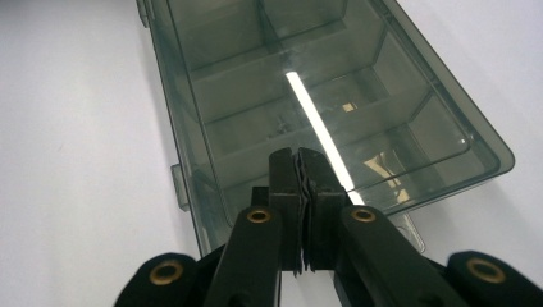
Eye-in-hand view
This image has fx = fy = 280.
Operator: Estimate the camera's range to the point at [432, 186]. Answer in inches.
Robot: 6.2
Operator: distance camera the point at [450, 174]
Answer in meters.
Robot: 0.159
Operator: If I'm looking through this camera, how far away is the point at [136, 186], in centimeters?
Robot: 17.8
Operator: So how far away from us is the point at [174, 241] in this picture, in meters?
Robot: 0.162
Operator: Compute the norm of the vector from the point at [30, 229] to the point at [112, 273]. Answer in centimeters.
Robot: 6.6
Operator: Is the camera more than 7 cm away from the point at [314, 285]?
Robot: yes
